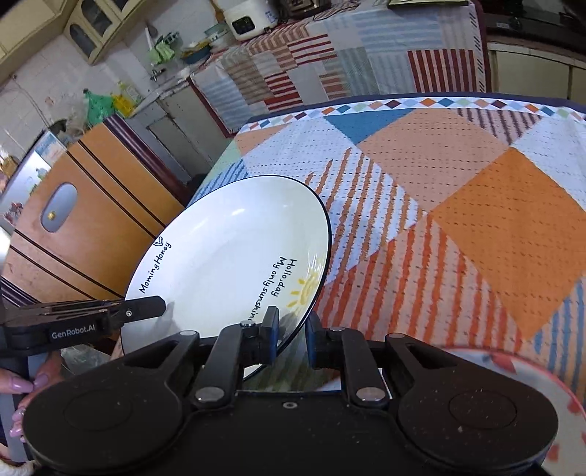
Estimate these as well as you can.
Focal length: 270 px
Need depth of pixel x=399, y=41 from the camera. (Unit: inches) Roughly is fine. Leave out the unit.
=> 27
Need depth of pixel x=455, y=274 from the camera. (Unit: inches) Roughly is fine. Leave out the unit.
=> 6
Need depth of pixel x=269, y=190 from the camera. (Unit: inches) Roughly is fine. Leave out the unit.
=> 8
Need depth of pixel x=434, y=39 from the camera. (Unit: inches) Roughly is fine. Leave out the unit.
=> 24
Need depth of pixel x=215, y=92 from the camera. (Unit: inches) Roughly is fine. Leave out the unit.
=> 48
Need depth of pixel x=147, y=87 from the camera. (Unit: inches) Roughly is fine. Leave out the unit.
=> 68
